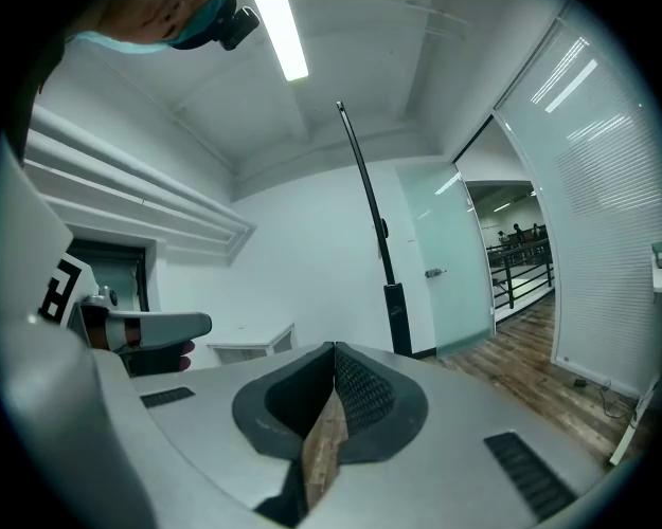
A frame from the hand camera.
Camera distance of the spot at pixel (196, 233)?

1.5 metres

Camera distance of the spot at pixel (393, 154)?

1.8 metres

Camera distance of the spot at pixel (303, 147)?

2.0 metres

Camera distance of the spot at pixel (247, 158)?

2.2 metres

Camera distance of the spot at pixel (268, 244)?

1.9 metres

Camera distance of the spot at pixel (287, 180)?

2.0 metres

